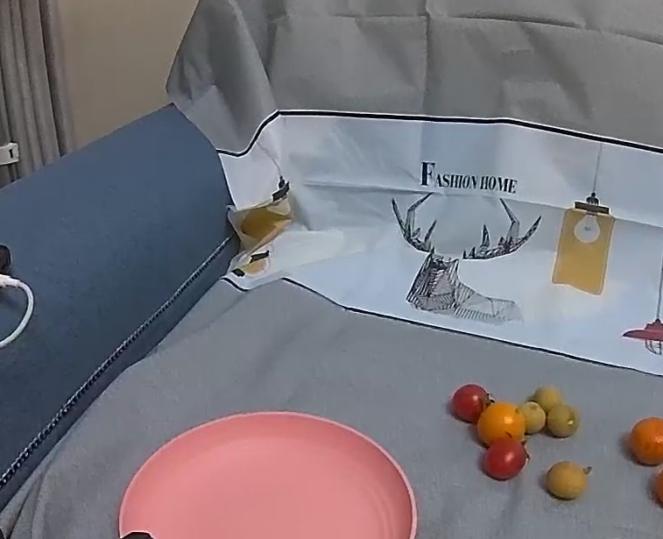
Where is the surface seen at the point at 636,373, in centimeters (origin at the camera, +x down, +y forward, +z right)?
(9.2, 57.6, 29.2)

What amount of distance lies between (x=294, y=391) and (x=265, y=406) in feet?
0.103

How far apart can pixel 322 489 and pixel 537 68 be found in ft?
1.711

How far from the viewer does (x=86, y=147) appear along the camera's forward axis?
2.261 feet

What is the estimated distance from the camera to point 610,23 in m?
0.668

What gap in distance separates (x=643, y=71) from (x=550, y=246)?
0.237m

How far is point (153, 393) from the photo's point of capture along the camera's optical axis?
1.728 ft

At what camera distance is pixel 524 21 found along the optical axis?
0.694 meters

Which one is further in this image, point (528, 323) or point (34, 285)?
point (528, 323)

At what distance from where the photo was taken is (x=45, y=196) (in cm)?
56.7

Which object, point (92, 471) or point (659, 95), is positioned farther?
point (659, 95)

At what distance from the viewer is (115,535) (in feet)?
1.326

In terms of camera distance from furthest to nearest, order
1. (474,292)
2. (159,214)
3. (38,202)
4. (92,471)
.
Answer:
(474,292), (159,214), (38,202), (92,471)

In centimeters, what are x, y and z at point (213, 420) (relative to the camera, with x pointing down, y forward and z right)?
(11.1, 48.0, -9.0)

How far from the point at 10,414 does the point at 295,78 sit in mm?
514

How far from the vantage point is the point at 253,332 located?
62.3 cm

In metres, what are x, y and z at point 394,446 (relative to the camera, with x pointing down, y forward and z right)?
(0.138, 0.500, 0.049)

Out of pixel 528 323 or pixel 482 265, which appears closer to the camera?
pixel 528 323

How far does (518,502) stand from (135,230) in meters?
0.406

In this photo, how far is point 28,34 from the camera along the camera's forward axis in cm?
99.9

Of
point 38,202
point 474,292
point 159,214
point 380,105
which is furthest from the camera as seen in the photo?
point 380,105

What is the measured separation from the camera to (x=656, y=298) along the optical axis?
67.6 centimetres

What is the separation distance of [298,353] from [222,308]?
0.373 feet
